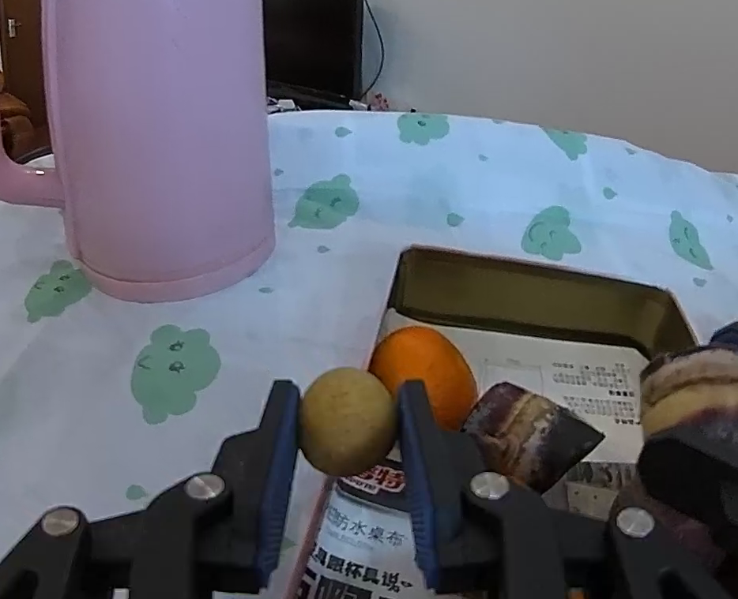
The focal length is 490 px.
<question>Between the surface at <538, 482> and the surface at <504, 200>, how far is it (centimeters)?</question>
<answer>Approx. 26.7 cm.</answer>
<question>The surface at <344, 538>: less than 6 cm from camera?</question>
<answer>No.</answer>
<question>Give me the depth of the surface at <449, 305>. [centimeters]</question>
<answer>Approx. 25.4 cm.</answer>
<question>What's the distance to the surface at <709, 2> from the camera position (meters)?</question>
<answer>Approx. 0.863 m.</answer>
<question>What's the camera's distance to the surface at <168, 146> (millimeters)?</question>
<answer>Approx. 222 mm.</answer>
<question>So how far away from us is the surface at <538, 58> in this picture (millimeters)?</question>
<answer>Approx. 1281 mm.</answer>
